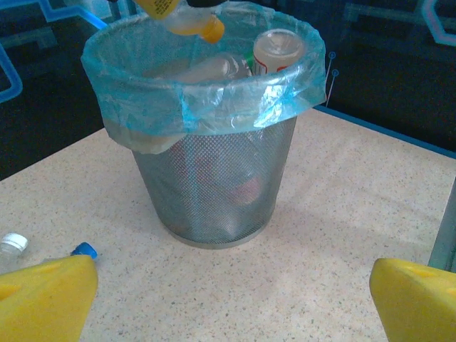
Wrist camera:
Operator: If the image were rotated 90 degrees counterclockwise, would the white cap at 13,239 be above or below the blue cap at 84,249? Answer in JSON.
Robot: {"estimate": "below"}
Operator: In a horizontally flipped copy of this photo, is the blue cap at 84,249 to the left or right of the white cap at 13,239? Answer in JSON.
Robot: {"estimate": "left"}
